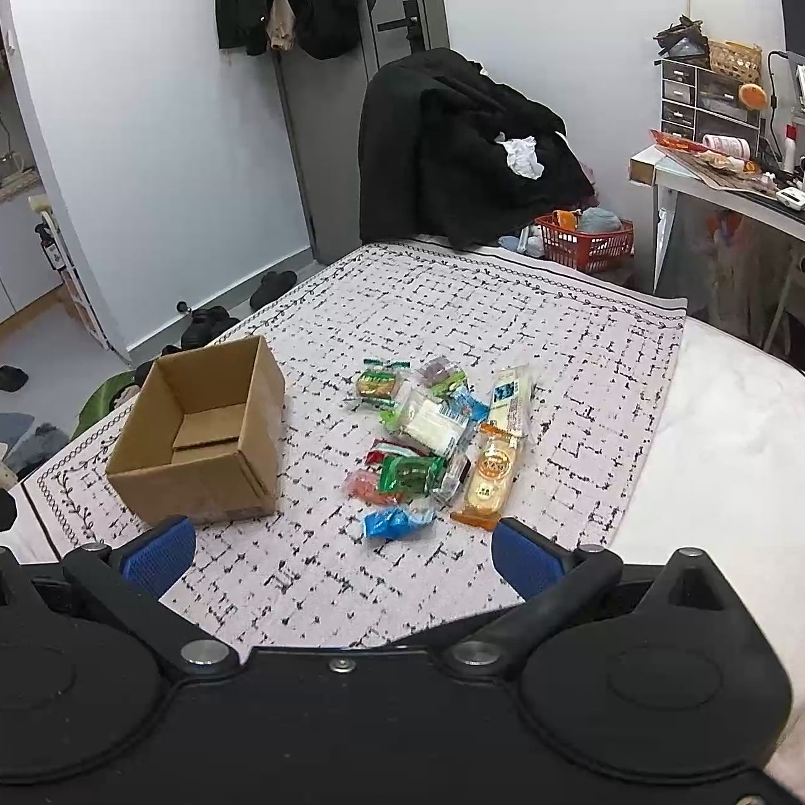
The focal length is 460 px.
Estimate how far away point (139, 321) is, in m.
1.53
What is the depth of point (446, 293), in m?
0.70
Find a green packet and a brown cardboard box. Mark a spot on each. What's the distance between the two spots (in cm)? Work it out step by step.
Green packet: at (413, 476), depth ≈ 41.8 cm
Brown cardboard box: at (227, 459), depth ≈ 39.2 cm
Gap in the image plane ≈ 16.6 cm
Depth gap = 41.8 − 39.2 = 2.6 cm
Total distance = √(gap in the image plane² + depth gap²) = √(16.6² + 2.6²) = 16.8 cm
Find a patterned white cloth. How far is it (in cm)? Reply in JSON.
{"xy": [296, 577], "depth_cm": 39.4}
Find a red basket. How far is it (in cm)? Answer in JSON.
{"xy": [584, 252], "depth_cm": 68.4}
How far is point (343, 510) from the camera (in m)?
0.44
